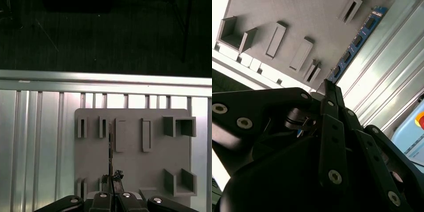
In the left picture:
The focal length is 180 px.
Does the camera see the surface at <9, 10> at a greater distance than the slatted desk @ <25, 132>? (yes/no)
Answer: Yes.
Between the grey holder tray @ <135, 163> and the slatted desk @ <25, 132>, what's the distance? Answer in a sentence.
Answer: They're about 20.7 cm apart.
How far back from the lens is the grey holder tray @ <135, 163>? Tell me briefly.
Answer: Close to 31.3 cm.
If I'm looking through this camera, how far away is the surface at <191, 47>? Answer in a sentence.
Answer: I'd say 116.5 cm.
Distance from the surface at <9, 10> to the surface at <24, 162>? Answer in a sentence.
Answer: It's about 106.1 cm.
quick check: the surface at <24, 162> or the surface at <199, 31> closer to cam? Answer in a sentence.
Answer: The surface at <24, 162> is nearer.
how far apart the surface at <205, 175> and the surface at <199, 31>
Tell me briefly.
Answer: approx 114.4 cm
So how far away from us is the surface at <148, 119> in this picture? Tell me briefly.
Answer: 30.7 cm from the camera.
